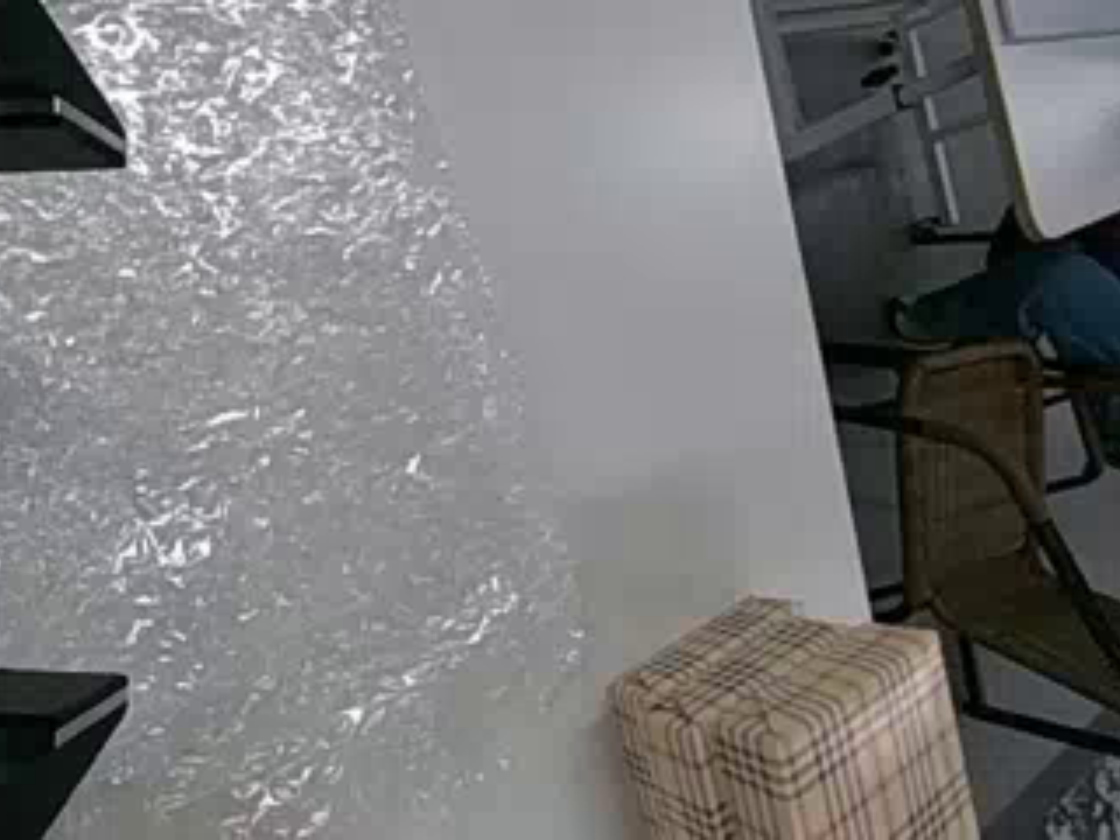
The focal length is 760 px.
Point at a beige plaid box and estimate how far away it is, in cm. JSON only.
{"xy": [785, 715], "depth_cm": 26.5}
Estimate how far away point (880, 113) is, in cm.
95.2
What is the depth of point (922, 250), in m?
1.916
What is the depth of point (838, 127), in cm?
99.3
